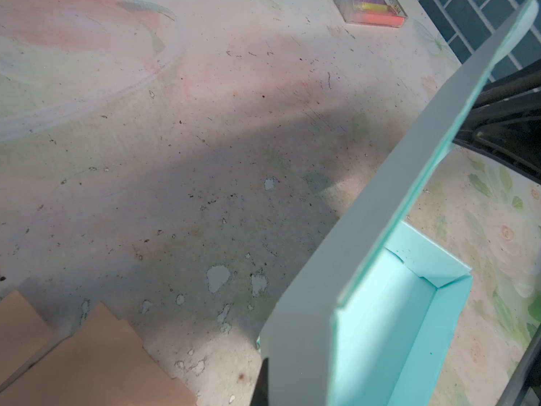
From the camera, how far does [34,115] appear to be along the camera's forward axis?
20.4 cm

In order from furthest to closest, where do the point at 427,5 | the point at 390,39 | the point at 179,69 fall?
the point at 427,5 → the point at 390,39 → the point at 179,69

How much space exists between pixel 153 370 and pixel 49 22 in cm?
29.7

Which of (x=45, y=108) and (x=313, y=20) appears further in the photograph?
(x=313, y=20)

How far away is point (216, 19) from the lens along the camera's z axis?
320 millimetres

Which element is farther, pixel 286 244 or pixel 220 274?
pixel 286 244

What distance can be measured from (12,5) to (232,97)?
0.647 ft

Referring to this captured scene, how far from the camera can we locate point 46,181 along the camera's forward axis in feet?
0.613

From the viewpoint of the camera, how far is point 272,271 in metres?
0.215

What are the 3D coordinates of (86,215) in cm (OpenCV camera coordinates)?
(-13.8, 1.0, 18.6)

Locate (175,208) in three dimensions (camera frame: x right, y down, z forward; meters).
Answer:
(-0.081, 0.006, 0.210)

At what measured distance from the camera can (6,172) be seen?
0.594 ft

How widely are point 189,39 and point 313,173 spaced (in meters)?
0.197

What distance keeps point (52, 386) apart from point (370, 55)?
1.695 feet

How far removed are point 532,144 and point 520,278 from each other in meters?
0.302

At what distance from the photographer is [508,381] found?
0.257 m

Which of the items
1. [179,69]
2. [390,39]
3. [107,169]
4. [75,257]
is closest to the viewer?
[75,257]

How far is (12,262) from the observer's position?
0.161 metres

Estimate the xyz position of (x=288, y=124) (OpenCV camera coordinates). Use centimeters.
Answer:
(2.0, -8.3, 29.3)

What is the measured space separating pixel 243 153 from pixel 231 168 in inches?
0.86

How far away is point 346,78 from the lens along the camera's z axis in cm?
36.7

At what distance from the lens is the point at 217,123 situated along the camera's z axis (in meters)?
0.259
